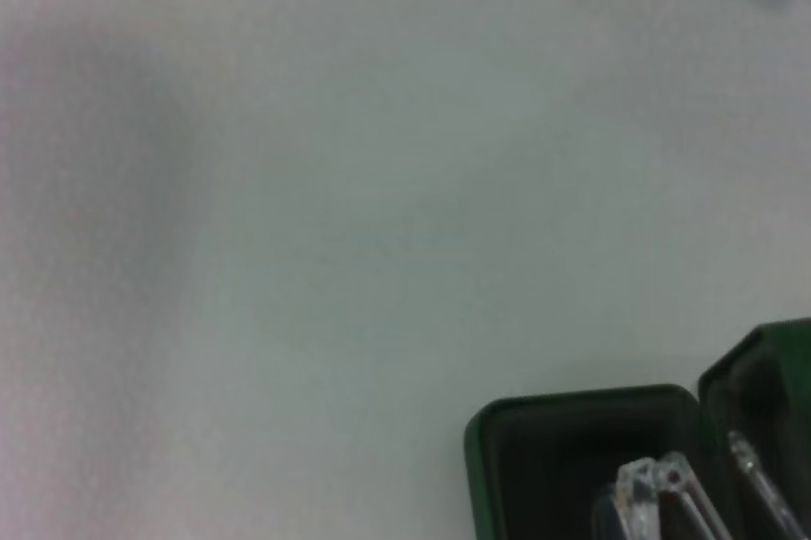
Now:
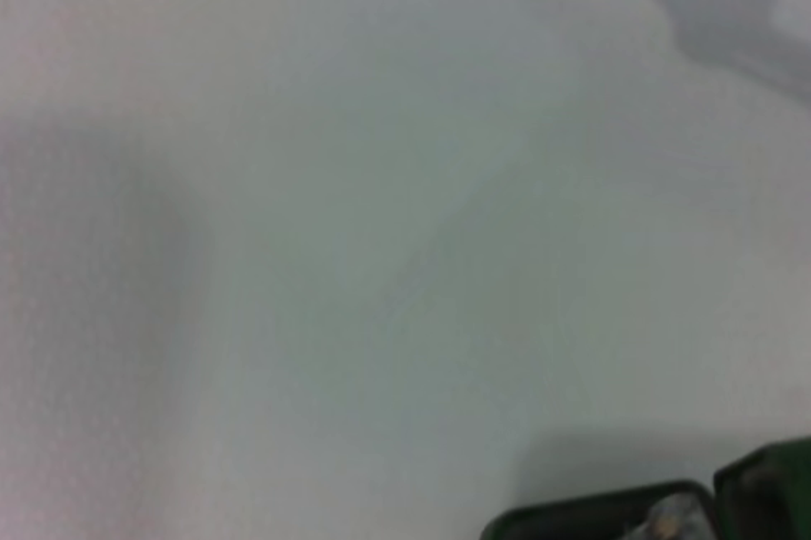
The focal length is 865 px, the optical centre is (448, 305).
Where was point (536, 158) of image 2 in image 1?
[537, 87]
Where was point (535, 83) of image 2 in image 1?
[539, 14]
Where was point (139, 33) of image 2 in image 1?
out of view
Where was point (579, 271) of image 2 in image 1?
[575, 199]
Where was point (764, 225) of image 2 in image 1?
[765, 161]
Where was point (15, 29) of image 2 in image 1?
out of view
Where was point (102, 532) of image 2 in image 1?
[97, 425]
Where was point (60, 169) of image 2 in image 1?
[68, 81]
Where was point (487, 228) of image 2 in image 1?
[485, 154]
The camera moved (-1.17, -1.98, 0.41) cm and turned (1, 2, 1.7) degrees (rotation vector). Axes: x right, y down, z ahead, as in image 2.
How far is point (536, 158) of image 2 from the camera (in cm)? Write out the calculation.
In image 1: (537, 87)
Lens distortion: small
Without the rotation = (537, 87) rotated by (-1, -2, -1.7) degrees = (500, 102)
Disparity in y = 102 − 158 = -56 px
Pixels from centre = 102 − 305 = -203 px
Depth = (focal length × move down − pixels from centre × move ahead) / disparity = (865 × (-1.98) − (-203) × 0.41) / (-56) = (-1712.7 − (-83.23)) / (-56) = -1629.47 / (-56) = 29.1 cm
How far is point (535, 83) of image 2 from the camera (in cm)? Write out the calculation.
In image 1: (539, 14)
Lens distortion: small
Without the rotation = (539, 14) rotated by (-1, -2, -1.7) degrees = (500, 29)
Disparity in y = 29 − 83 = -54 px
Pixels from centre = 29 − 305 = -276 px
Depth = (focal length × move down − pixels from centre × move ahead) / disparity = (865 × (-1.98) − (-276) × 0.41) / (-54) = (-1712.7 − (-113.16)) / (-54) = -1599.54 / (-54) = 29.6 cm
